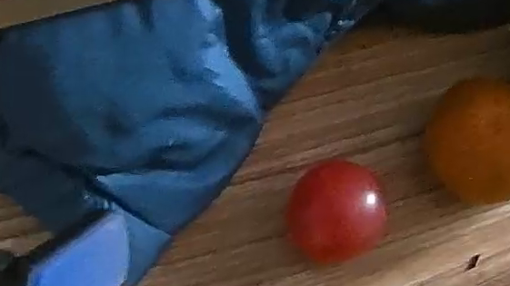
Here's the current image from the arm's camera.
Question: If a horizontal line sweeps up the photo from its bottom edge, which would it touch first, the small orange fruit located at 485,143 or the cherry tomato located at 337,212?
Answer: the cherry tomato

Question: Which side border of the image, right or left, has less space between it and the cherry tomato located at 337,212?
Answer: right

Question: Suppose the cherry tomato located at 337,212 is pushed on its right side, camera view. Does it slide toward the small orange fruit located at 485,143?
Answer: no

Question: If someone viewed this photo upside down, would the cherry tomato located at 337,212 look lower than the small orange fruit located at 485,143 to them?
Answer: no

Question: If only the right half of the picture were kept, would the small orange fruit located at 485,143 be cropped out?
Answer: no

